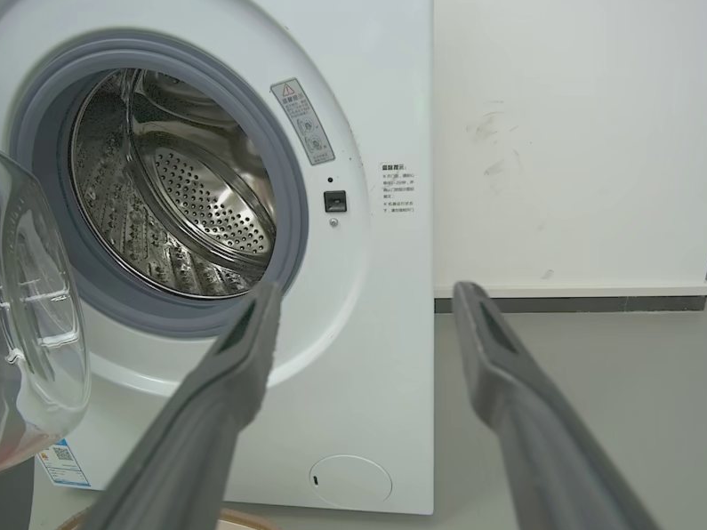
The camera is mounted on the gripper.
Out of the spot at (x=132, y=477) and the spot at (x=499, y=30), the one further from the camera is the spot at (x=499, y=30).
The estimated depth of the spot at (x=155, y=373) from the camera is 57.2 cm.
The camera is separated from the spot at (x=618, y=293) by 103.7 cm.
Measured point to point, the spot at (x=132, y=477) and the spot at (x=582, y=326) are 112.7 cm apart.
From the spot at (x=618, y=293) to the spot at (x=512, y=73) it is 57.0 cm.
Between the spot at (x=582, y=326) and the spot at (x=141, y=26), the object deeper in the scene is the spot at (x=582, y=326).
